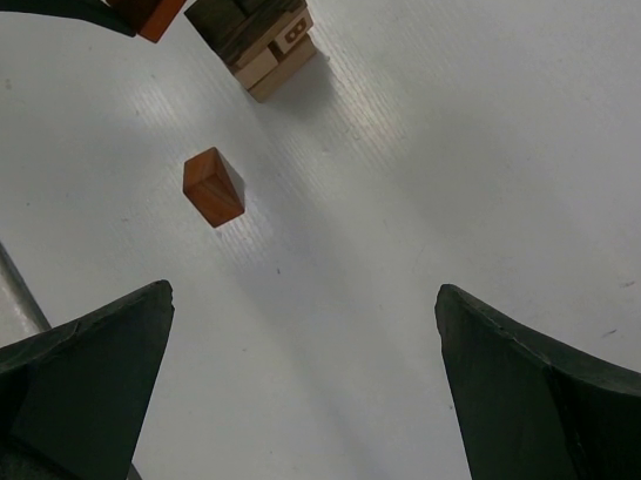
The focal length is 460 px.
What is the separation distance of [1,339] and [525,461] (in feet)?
1.46

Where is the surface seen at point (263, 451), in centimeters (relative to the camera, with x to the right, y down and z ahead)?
(-4.5, 16.7, 36.4)

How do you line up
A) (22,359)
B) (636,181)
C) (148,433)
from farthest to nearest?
1. (148,433)
2. (636,181)
3. (22,359)

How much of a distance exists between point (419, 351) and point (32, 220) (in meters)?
0.34

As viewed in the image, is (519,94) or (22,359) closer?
(22,359)

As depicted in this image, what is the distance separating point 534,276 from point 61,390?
317mm

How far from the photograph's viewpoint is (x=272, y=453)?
363 millimetres

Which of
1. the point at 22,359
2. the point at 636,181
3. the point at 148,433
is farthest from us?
the point at 148,433

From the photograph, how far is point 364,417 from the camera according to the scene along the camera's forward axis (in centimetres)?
35.1

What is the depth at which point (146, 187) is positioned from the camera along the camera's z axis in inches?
14.89

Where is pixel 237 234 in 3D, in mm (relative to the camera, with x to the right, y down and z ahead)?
(-66, -5, 366)

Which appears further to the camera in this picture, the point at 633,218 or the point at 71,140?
the point at 71,140

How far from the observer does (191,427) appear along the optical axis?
374 millimetres

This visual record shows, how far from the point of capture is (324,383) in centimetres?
35.6

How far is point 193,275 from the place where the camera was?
37.2cm

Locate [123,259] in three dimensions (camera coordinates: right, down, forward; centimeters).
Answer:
(-16.4, 1.7, 38.2)

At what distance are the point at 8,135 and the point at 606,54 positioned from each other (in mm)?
483

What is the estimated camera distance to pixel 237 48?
0.28 metres

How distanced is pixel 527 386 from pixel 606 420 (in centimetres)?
2.3

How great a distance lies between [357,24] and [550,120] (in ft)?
0.52

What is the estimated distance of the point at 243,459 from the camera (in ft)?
1.20

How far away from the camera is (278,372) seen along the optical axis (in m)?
0.36

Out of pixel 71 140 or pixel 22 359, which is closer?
pixel 22 359
